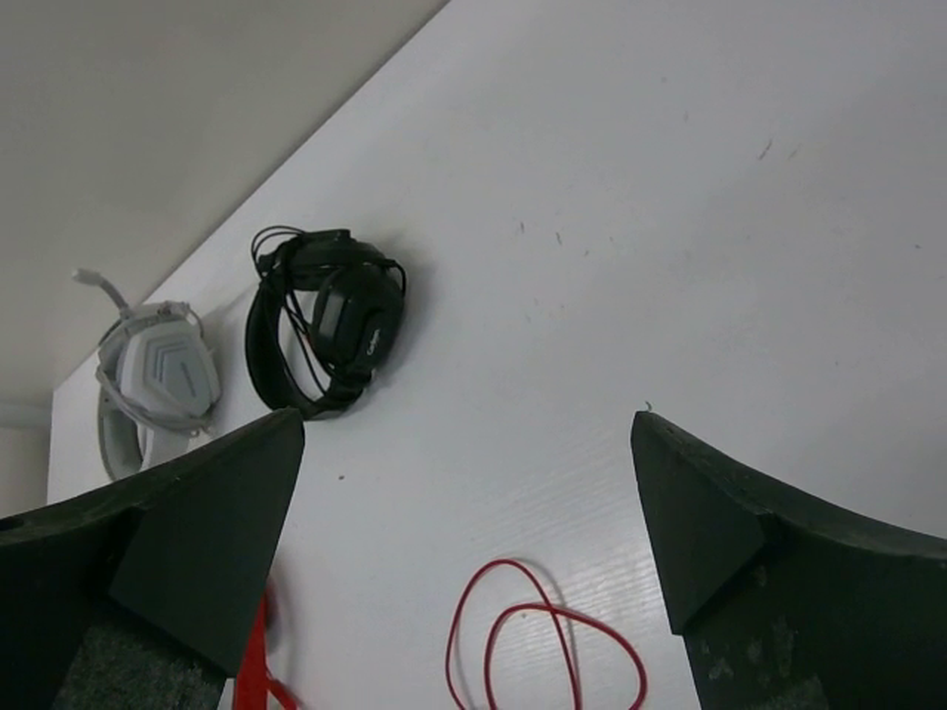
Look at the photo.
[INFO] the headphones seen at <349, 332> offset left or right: Left by 4.1 in.
